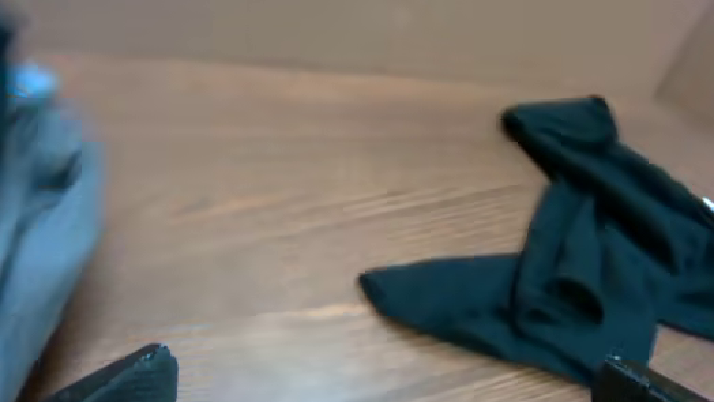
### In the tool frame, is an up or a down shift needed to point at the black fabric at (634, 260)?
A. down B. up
A.

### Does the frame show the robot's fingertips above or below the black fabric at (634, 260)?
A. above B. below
B.

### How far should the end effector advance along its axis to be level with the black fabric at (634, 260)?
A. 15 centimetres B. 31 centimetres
B.

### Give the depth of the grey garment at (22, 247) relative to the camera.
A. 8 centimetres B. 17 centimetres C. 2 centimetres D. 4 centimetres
B.

